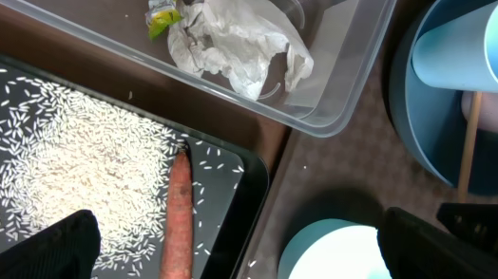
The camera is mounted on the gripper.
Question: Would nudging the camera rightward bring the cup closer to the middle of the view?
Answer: yes

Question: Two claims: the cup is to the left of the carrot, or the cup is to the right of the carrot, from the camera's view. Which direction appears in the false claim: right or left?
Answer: left

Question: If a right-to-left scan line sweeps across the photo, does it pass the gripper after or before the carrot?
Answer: before

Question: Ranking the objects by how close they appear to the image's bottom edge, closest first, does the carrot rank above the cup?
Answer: yes

